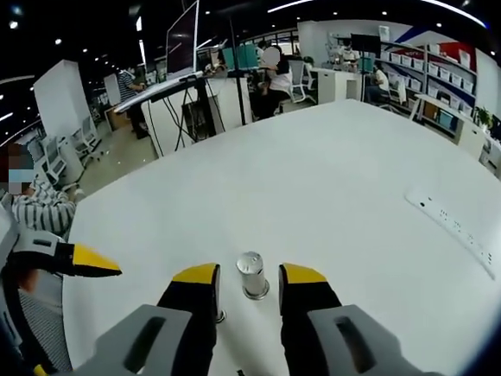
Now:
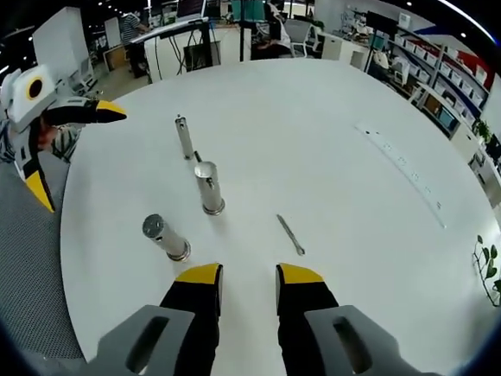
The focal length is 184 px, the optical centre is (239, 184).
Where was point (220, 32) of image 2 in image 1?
[216, 85]
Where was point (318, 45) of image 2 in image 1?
[312, 82]
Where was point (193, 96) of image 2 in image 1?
[198, 190]
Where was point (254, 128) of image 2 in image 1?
[295, 249]
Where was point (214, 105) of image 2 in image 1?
[229, 207]
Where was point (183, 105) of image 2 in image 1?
[185, 207]
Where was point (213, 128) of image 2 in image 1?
[235, 257]
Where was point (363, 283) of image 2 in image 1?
out of view
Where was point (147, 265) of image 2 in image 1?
out of view
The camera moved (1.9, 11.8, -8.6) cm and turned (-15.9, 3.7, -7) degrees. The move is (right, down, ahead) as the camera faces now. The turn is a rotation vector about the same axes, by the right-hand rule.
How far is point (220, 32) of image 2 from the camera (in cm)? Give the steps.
Match in image 1: (216, 85)
Lens distortion: too large to triangulate
Depth ~ 144.1 cm
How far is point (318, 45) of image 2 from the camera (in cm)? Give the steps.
Match in image 1: (312, 82)
Lens distortion: too large to triangulate
Depth ~ 252.8 cm
